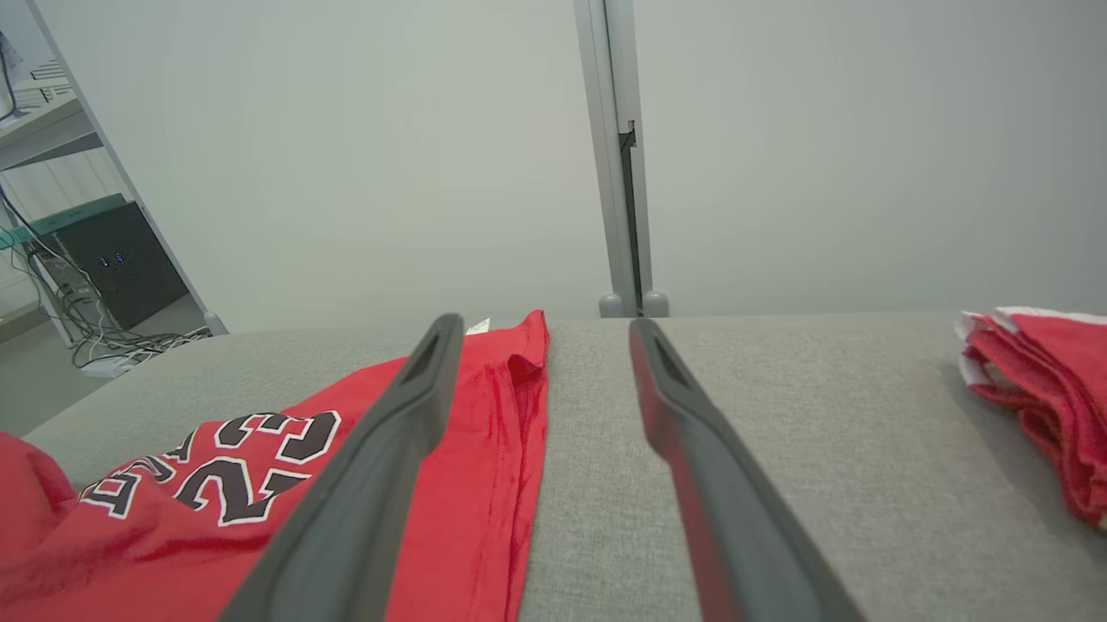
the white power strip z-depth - 1390 millimeters.
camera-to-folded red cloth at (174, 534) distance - 211 millimeters.
